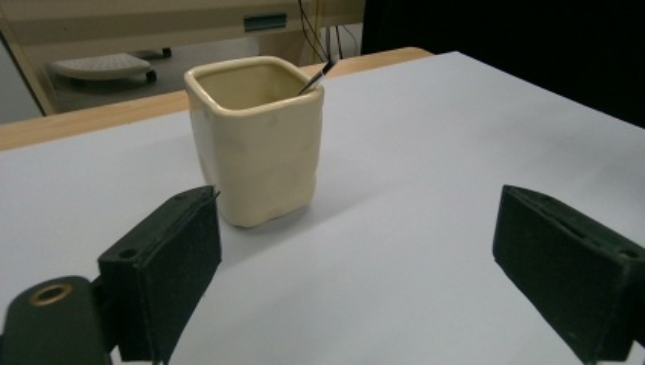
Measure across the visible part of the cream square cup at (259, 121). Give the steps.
Real span ~ 12.6 cm
Edges: (249, 58), (275, 216)
Span in the image = sqrt((275 - 249)**2 + (216 - 58)**2) = 160 px
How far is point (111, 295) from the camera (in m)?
0.061
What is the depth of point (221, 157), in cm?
21.6
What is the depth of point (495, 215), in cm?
30.5
